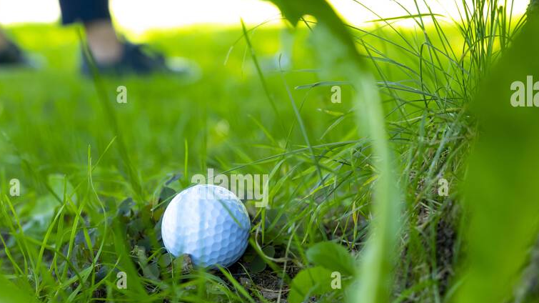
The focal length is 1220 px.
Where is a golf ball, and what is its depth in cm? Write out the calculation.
Location: (205, 226)
Endpoints: (164, 214), (248, 236)
Span in the image = √((248 - 164)² + (236 - 214)²) = 87 px
Actual span ≈ 4.0 cm
Distance from the camera = focal length · actual span / span in the image = 1220 · 4.0 / 87 = 56.1 cm
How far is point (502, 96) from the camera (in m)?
0.421
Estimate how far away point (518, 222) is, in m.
0.426
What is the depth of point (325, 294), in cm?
52.8
